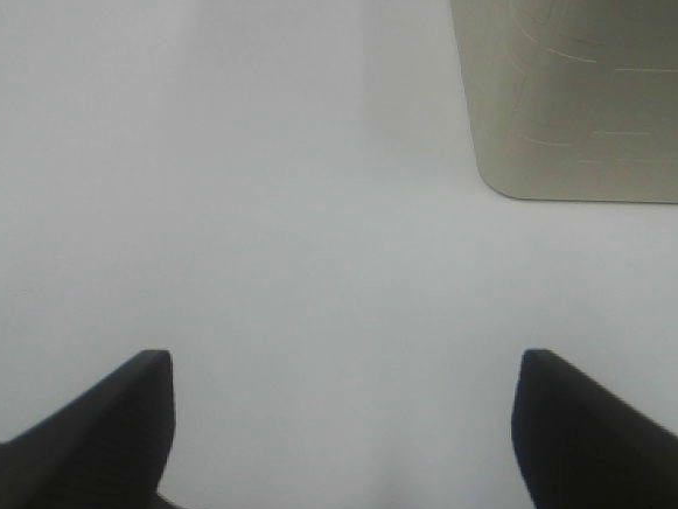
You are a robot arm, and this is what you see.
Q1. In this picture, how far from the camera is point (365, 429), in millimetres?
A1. Close to 336 millimetres.

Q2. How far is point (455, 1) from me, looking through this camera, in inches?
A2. Looks like 20.6 inches.

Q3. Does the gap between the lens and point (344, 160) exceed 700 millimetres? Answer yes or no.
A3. No.

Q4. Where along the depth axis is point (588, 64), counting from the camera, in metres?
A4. Estimated at 0.319 metres.

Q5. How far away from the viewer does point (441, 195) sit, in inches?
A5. The depth is 16.9 inches.

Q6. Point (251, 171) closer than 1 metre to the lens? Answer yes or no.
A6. Yes.

